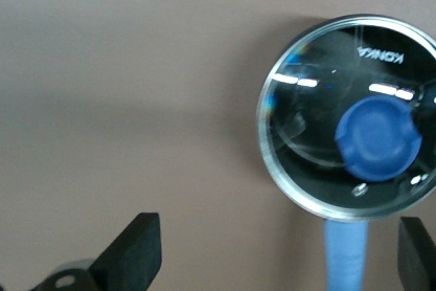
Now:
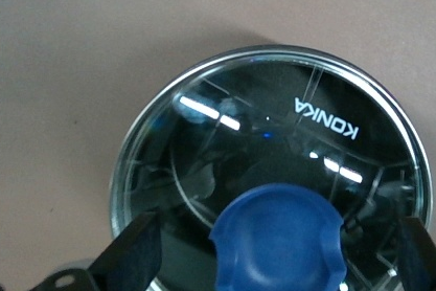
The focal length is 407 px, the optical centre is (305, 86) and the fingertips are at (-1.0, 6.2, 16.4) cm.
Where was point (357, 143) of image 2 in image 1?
[403, 70]
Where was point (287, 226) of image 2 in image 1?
[378, 122]
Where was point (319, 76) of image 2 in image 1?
[361, 32]
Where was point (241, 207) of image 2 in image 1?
[348, 118]
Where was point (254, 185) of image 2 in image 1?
[351, 105]
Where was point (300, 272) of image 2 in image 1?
[393, 147]
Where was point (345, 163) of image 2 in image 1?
[399, 87]
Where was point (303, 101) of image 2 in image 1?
[362, 48]
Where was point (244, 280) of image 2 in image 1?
[362, 160]
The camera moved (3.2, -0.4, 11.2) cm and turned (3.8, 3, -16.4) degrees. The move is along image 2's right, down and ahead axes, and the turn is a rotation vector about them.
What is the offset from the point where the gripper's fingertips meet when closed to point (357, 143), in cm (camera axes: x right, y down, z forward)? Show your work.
Same point in image 1: (403, 70)
Lens distortion: small
Without the rotation = (403, 70) rotated by (-3.8, -3, 16.4) degrees = (378, 122)
Parallax in x = 378 - 357 = 21 px
Pixels from centre = 378 - 305 = 73 px
Depth = (focal length · move right - pixels from centre · move ahead) / parallax = (407 · 3.2 - 73 · 11.2) / 21 = (1302.4 - 817.6) / 21 = 484.8 / 21 = 23.1 cm
Right of the camera = (x - centre x) · depth / focal length = (357 - 305) · 23.1 / 407 = 3.0 cm
Down from the camera = (y - centre y) · depth / focal length = (143 - 86) · 23.1 / 407 = 3.2 cm
From the fingertips = (right, down, depth) - fingertips = (3.0, 3.2, 23.1) - (-1.0, 6.2, 16.4) = (4.0, -3.0, 6.7) cm
Is that point where the fingertips would close? no
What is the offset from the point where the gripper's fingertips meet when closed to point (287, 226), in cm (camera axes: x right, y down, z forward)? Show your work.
Same point in image 1: (378, 122)
Lens distortion: small
Without the rotation = (378, 122) rotated by (-3.8, -3, 16.4) degrees = (340, 165)
Parallax in y = 165 - 226 = -61 px
Pixels from centre = 165 - 86 = 79 px
Depth = (focal length · move down - pixels from centre · move ahead) / parallax = (407 · (-0.4) - 79 · 11.2) / (-61) = (-162.8 - 884.8) / (-61) = -1047.6 / (-61) = 17.2 cm
Right of the camera = (x - centre x) · depth / focal length = (287 - 305) · 17.2 / 407 = -0.8 cm
Down from the camera = (y - centre y) · depth / focal length = (226 - 86) · 17.2 / 407 = 5.9 cm
From the fingertips = (right, down, depth) - fingertips = (-0.8, 5.9, 17.2) - (-1.0, 6.2, 16.4) = (0.2, -0.3, 0.8) cm
Is that point where the fingertips would close? maybe
